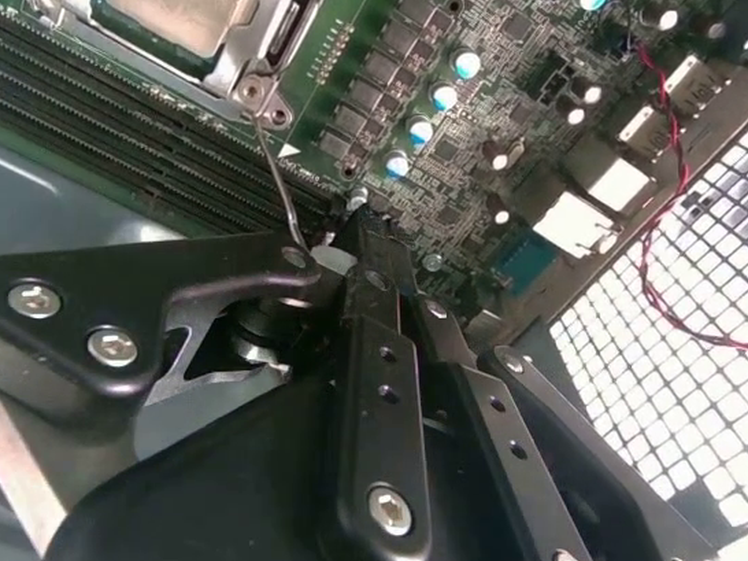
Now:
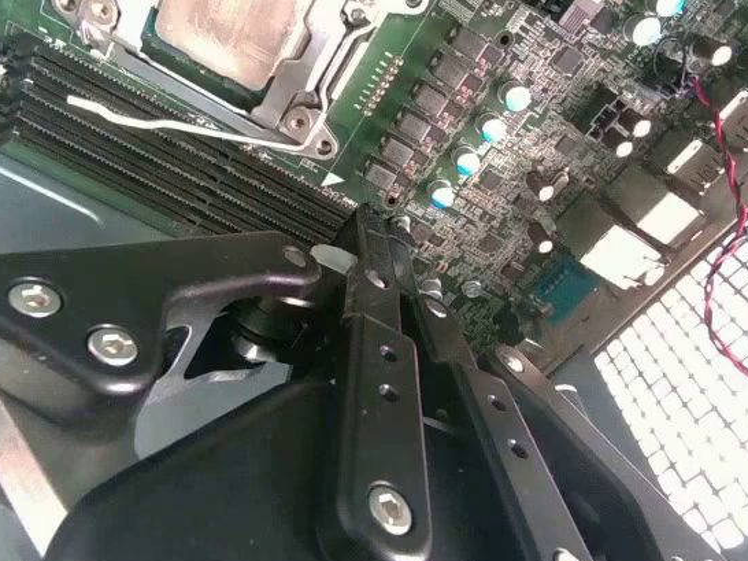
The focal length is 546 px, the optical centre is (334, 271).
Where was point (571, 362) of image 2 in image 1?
[529, 333]
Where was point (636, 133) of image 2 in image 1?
[586, 100]
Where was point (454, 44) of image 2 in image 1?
[403, 10]
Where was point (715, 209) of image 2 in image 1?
[666, 175]
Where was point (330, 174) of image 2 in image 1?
[286, 145]
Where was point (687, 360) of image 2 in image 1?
[633, 323]
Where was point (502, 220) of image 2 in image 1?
[459, 191]
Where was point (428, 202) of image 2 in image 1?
[384, 172]
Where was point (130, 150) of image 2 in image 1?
[86, 120]
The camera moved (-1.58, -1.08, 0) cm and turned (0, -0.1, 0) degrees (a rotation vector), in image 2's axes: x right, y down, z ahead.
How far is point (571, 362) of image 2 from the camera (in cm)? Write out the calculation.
In image 1: (529, 333)
Lens distortion: small
Without the rotation = (529, 333) rotated by (0, 0.1, 0) degrees = (530, 333)
Disparity in x = 530 - 571 = -41 px
Pixels from centre = 530 - 334 = 196 px
Depth = (focal length * move right - pixels from centre * move ahead) / disparity = (546 * (-1.58) - 196 * 0) / (-41) = (-862.68 - 0) / (-41) = -862.68 / (-41) = 21.0 cm
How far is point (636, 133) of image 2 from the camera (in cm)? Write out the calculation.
In image 1: (586, 100)
Lens distortion: small
Without the rotation = (586, 100) rotated by (0, 0.1, 0) degrees = (587, 100)
Disparity in x = 587 - 636 = -49 px
Pixels from centre = 587 - 334 = 253 px
Depth = (focal length * move right - pixels from centre * move ahead) / disparity = (546 * (-1.58) - 253 * 0) / (-49) = (-862.68 - 0) / (-49) = -862.68 / (-49) = 17.6 cm
